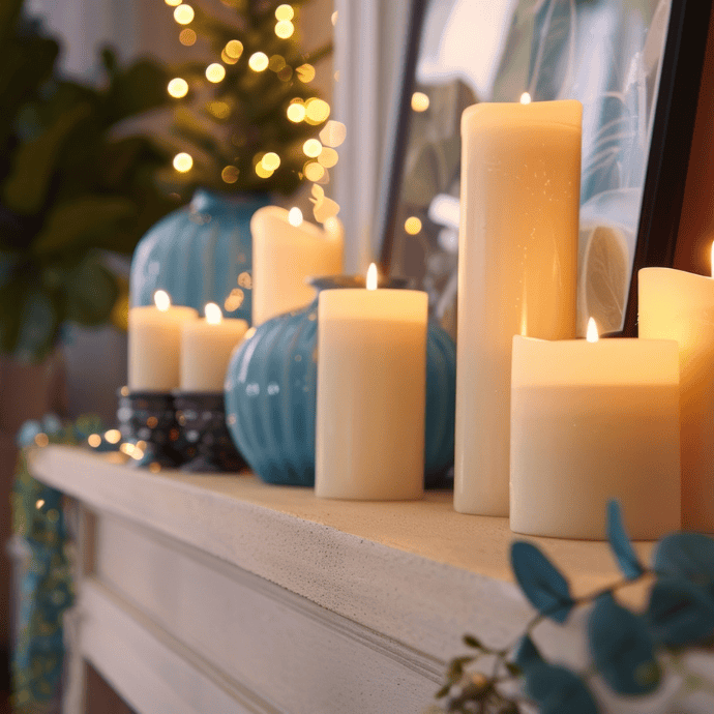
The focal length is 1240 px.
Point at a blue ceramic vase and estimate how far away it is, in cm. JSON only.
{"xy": [292, 395], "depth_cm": 91.4}
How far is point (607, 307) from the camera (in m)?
0.834
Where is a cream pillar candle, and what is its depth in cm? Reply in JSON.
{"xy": [510, 272], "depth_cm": 74.6}
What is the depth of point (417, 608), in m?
0.618
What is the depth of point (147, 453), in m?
1.089
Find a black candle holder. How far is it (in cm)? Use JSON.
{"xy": [206, 433], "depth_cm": 105.4}
